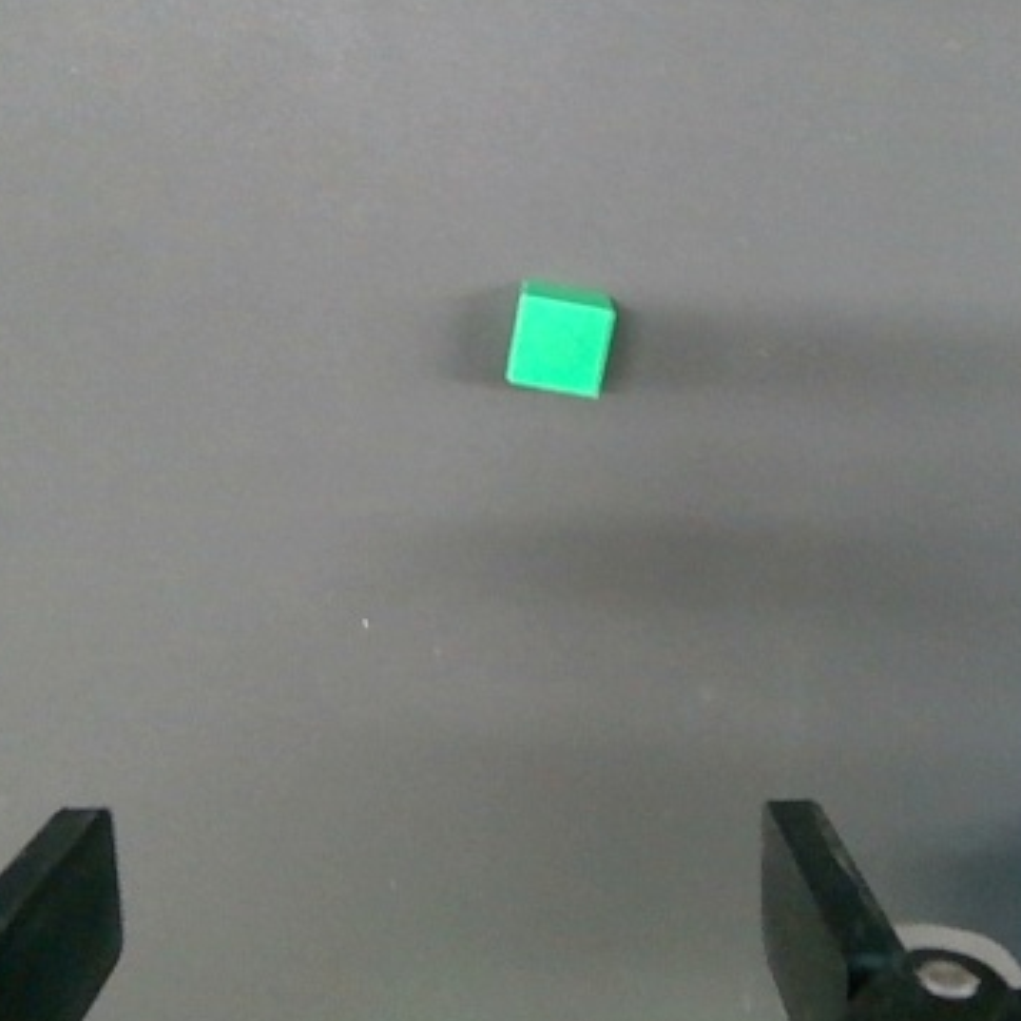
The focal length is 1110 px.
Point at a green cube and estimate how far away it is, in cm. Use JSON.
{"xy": [566, 320], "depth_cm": 42.2}
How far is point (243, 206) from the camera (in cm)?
43.9
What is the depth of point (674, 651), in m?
0.497
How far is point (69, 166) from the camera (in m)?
0.435
